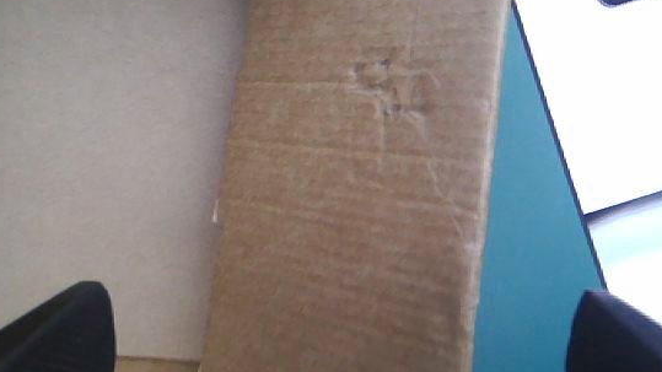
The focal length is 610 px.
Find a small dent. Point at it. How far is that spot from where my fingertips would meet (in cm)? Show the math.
Where the fingertips would meet: pixel (343, 328), depth ≈ 12.2 cm
Small dent: pixel (393, 87), depth ≈ 18.8 cm
Forward = object depth - fingertip depth = 18.8 - 12.2 = 6.6 cm
Right of the fingertips ≈ 1.6 cm
Down from the fingertips ≈ -5.7 cm
Distance = √(forward² + right² + down²) = √(6.6² + 1.6² + (-5.7)²) = 8.9 cm
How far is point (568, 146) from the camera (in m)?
0.276
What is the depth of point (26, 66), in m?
0.256
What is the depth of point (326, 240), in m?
0.196
